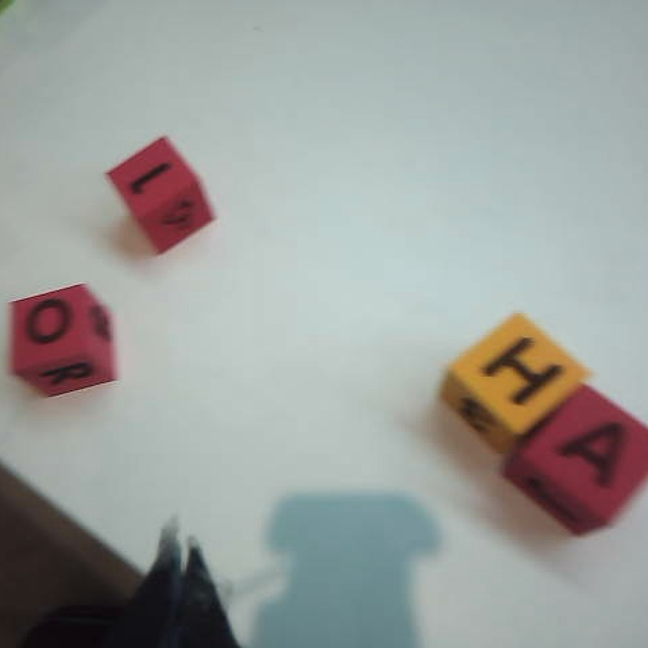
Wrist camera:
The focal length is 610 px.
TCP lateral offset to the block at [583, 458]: right by 171 mm
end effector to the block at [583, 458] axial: 161 mm
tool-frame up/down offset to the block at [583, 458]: down by 130 mm
